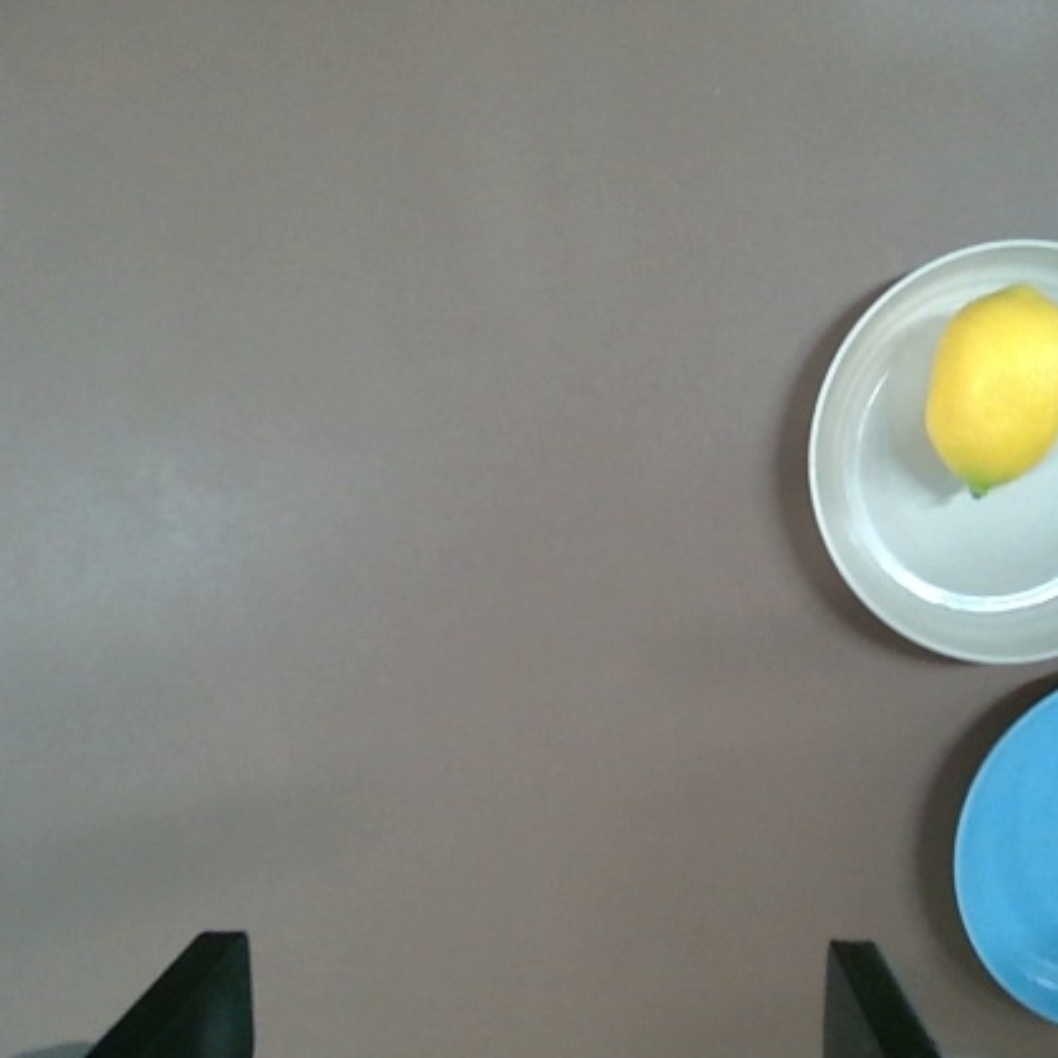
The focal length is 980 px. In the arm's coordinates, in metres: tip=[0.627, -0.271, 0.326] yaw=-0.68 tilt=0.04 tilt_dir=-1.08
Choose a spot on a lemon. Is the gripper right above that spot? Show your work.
Lemon: pixel (998, 385)
Going straight down, the gripper lands at: (560, 674)
Gap right in the image ≈ 0.189 m
Gap up in the image ≈ 0.132 m
Image right, in the arm's axes = (cos(yaw), sin(yaw)) = (cos(-0.68), sin(-0.68)) = (0.778, -0.629)
Image up, in the arm's axes = (-sin(yaw), cos(yaw)) = (0.629, 0.778)
Move = gap right × image right + gap up × image up = 0.189 × (0.778, -0.629) + 0.132 × (0.629, 0.778) = (0.230, -0.016) m
Target = tip + move = (0.627, -0.271) + (0.230, -0.016) = (0.857, -0.287) m
Length of the move = √(0.230² + (-0.016)²) = 0.231 m
Lined up (within 0.02 m)? 0.231 ≥ 0.02, so no
